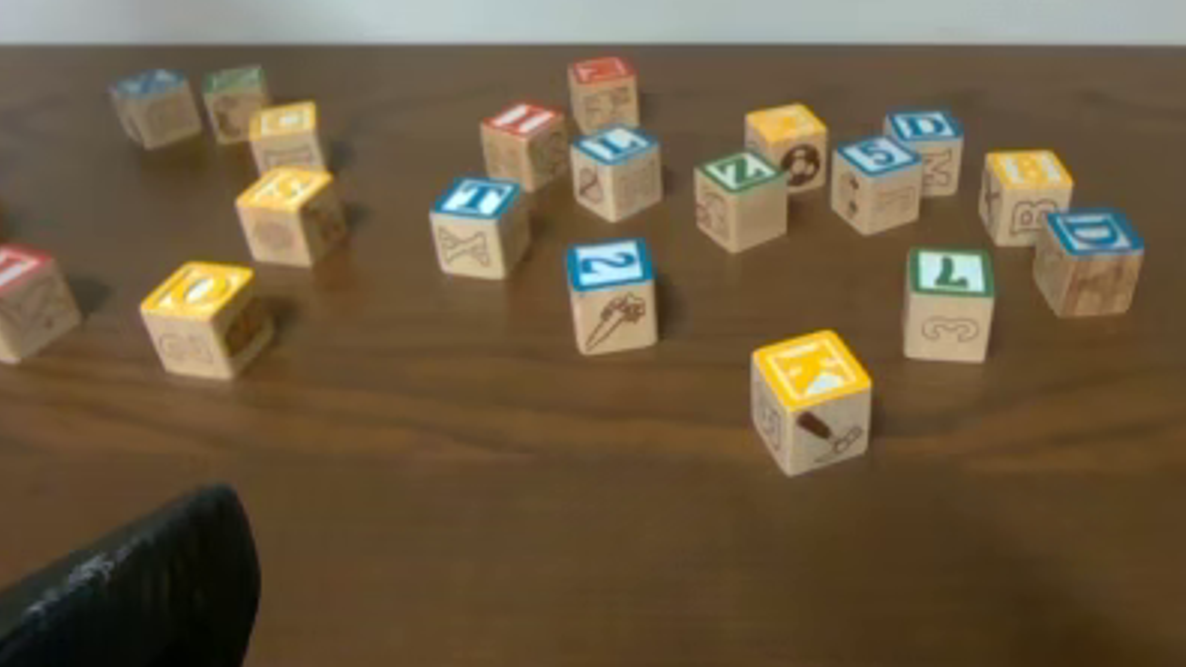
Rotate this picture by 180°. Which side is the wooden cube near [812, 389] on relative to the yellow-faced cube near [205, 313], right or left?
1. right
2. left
2. left
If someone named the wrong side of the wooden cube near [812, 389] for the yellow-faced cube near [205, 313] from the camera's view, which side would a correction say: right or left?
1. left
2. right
1. left
